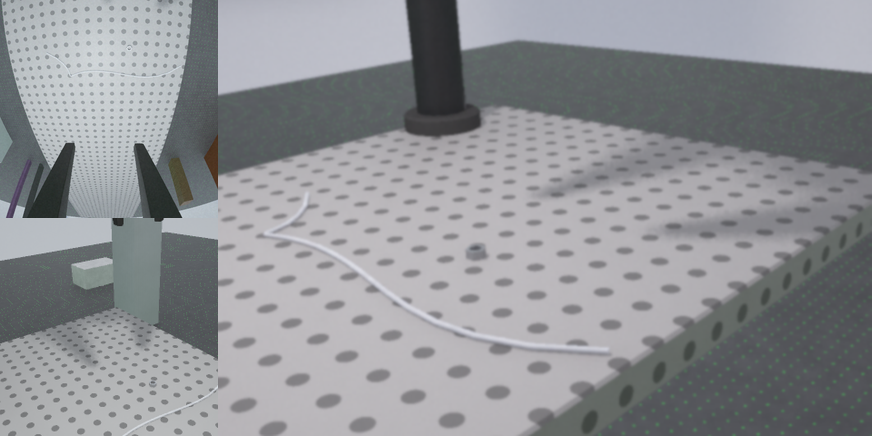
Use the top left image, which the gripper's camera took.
I'm aiming for the nut at (130,49): left or right from here? right
If the end effector travels 20 centimeters straight along where it's pointed, does it stop short of the nut at (130,49)? Yes
Report the nut at (130,49)'s offset above or below the gripper's aim line in the end effector's frame. Give it in cm. up by 2.7
